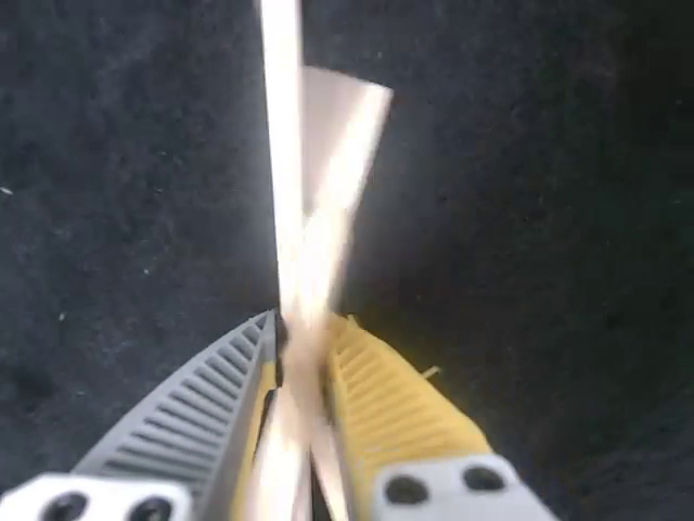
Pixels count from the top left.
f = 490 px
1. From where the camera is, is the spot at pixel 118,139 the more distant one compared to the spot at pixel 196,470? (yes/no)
Yes.
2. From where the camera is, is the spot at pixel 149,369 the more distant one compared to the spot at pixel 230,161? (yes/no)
Yes.
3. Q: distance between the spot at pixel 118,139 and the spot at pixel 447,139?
6.9 centimeters.
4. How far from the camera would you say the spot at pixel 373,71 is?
10.0 centimeters.
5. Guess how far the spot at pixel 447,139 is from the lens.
10.8 centimeters.
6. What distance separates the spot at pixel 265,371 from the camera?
11.2 centimeters.
